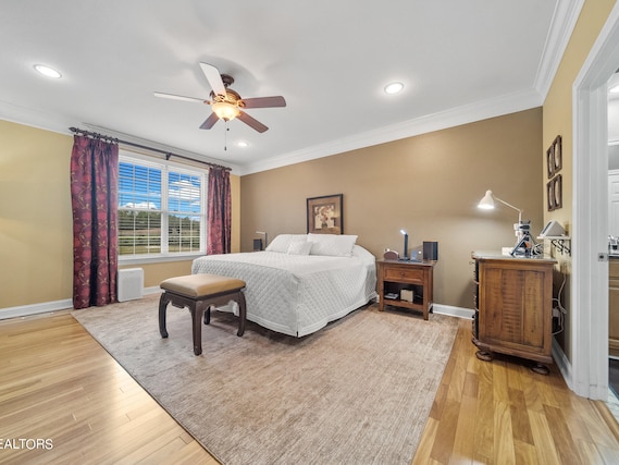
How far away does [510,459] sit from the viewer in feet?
3.78

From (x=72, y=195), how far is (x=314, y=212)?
11.5 feet

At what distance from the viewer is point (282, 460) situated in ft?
3.69

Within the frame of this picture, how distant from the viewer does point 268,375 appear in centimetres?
180

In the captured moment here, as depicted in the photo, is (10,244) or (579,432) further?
(10,244)

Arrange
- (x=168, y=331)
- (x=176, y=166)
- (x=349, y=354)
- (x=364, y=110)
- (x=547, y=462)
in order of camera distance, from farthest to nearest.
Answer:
(x=176, y=166) → (x=364, y=110) → (x=168, y=331) → (x=349, y=354) → (x=547, y=462)

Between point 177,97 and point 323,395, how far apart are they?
2.63 metres

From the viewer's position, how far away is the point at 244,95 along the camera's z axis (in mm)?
2747

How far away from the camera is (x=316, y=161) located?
4.45 m

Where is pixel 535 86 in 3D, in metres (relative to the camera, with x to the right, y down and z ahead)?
(2.32, -1.50, 2.64)

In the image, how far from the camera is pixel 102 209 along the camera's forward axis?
3.47 m

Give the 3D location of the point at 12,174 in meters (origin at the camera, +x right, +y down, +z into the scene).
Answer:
(-3.63, -0.70, 2.93)

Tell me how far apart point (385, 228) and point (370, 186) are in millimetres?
675

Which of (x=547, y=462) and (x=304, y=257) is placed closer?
(x=547, y=462)

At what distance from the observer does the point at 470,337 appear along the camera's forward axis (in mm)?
2519

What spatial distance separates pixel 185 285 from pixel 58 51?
2.24 m

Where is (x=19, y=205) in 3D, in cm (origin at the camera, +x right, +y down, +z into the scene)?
(-360, -34, 297)

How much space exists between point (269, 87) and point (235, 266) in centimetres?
193

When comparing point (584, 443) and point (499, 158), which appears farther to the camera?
point (499, 158)

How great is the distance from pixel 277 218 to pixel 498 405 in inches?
162

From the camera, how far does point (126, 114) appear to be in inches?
125

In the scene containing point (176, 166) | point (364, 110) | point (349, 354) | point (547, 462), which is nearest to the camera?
point (547, 462)

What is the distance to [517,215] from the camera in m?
2.83
